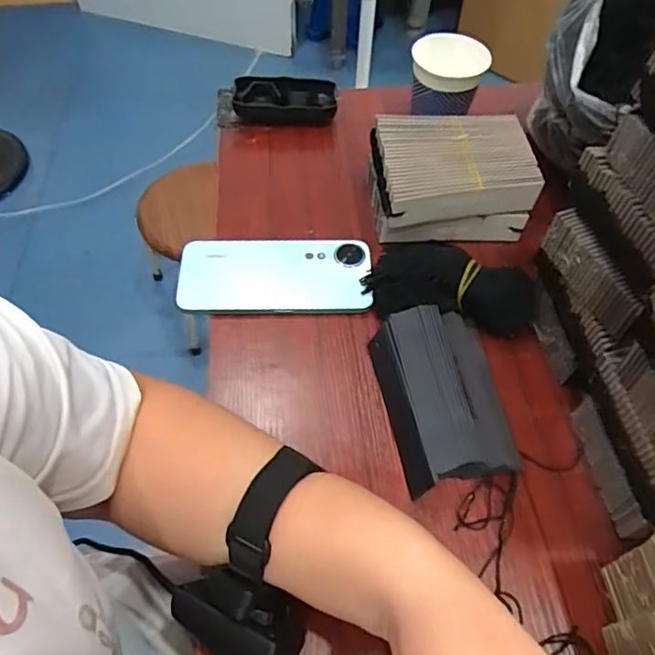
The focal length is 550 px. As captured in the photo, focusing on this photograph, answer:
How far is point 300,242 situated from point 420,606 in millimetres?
328

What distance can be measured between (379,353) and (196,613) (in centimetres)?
21.4

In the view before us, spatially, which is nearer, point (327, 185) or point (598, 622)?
point (598, 622)

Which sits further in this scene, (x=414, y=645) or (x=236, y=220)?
(x=236, y=220)

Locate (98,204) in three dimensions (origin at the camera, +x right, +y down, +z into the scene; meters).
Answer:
(-0.628, -0.338, 1.495)

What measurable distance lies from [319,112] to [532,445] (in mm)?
393

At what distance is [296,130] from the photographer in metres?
0.584

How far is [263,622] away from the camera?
10.82 inches

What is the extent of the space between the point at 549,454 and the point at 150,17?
2.502m

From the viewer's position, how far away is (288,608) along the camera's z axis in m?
0.288

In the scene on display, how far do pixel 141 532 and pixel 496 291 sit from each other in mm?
301

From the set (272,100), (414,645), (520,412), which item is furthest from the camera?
(272,100)

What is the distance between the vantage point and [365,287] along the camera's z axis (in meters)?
0.456

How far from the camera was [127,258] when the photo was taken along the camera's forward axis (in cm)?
144.5

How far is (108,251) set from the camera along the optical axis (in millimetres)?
1465

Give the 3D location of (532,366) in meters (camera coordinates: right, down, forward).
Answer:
(0.159, 0.030, 0.432)

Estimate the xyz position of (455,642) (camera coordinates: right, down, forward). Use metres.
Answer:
(0.048, 0.119, 0.211)

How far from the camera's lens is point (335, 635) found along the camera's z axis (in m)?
0.323

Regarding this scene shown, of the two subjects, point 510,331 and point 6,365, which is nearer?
point 6,365

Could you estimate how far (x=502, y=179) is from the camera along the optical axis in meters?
0.454

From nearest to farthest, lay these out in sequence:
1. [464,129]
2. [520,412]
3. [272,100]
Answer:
[520,412], [464,129], [272,100]

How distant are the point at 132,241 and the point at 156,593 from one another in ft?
3.787

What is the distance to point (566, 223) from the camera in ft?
1.242
